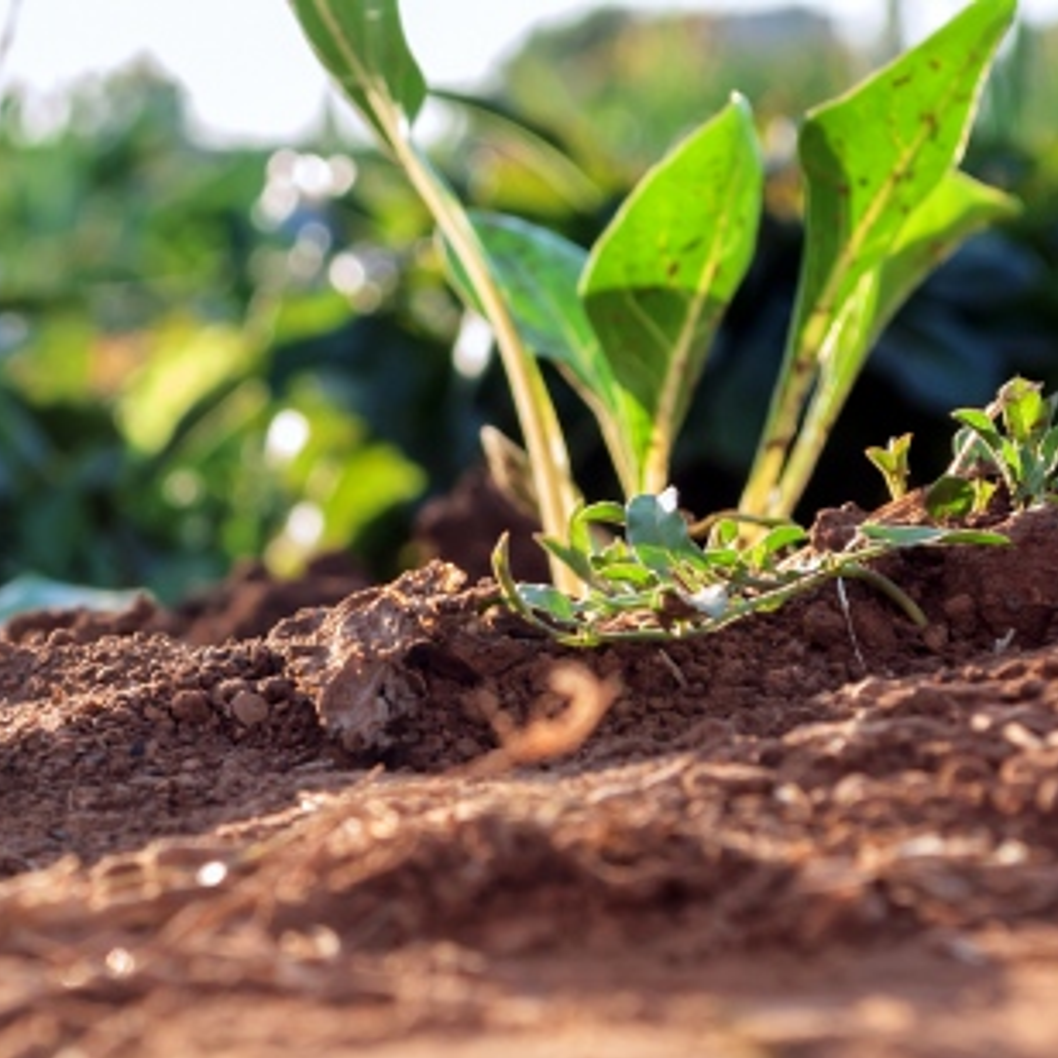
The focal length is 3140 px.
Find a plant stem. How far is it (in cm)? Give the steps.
Pixel: (510, 348)
Endpoints: (400, 118), (578, 589)
Apparent span = √((578 - 400)² + (589 - 118)²) = 504 px
Actual span ≈ 14.0 cm
Depth = focal length × actual span / apparent span = 3140 × 14.0 / 504 = 87.2 cm
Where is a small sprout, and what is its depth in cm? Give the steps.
Pixel: (692, 571)
Endpoints: (499, 589), (1004, 541)
Apparent span = √((1004 - 499)² + (589 - 541)²) = 507 px
Actual span ≈ 11.6 cm
Depth = focal length × actual span / apparent span = 3140 × 11.6 / 507 = 71.8 cm
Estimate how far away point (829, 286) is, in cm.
85.8
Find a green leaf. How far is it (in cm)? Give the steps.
Pixel: (674, 279)
Endpoints: (626, 489), (733, 97)
Apparent span = √((733 - 626)² + (489 - 97)²) = 406 px
Actual span ≈ 10.9 cm
Depth = focal length × actual span / apparent span = 3140 × 10.9 / 406 = 84.3 cm
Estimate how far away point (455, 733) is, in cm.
71.7
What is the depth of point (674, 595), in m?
0.719
